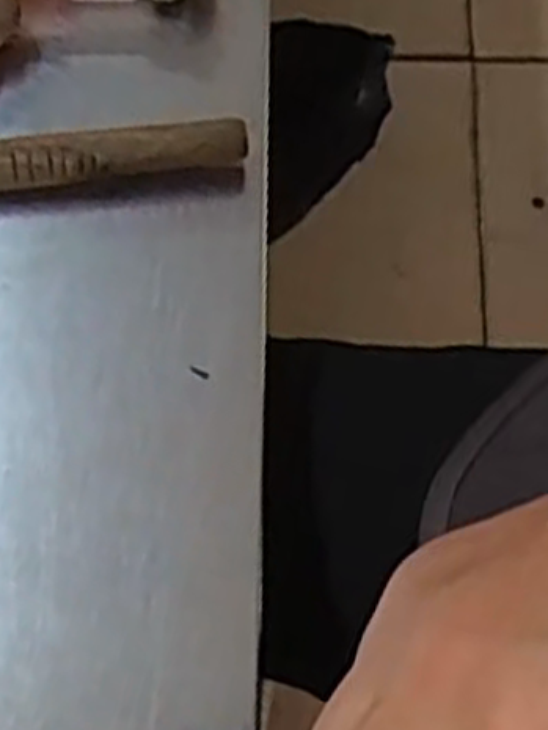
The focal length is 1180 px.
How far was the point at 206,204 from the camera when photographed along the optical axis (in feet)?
1.327

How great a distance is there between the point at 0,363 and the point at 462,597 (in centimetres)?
19.0

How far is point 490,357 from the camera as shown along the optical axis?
18.70 inches

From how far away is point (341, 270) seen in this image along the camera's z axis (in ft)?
4.375

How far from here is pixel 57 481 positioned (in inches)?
13.87

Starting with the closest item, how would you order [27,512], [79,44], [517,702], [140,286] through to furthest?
1. [517,702]
2. [27,512]
3. [140,286]
4. [79,44]

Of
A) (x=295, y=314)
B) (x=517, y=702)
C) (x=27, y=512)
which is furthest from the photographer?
(x=295, y=314)

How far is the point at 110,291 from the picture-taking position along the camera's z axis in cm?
38.3

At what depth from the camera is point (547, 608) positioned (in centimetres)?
21.5

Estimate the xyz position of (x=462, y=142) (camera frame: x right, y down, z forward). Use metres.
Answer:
(0.219, -0.258, 1.432)

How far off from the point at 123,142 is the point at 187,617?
155 mm

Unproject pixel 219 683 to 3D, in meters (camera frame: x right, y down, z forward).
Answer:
(-0.015, 0.090, 0.328)

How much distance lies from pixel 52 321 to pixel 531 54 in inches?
48.15

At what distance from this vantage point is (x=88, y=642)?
0.333 meters

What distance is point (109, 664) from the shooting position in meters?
0.331

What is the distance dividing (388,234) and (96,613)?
106.1 cm

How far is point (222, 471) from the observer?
357 millimetres

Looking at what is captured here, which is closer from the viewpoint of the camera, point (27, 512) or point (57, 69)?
point (27, 512)

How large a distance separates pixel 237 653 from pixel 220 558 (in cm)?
2.9

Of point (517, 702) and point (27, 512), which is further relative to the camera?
point (27, 512)

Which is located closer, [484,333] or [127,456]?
[127,456]

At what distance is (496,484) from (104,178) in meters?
0.171

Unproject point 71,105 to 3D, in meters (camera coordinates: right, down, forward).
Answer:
(-0.071, -0.090, 0.424)
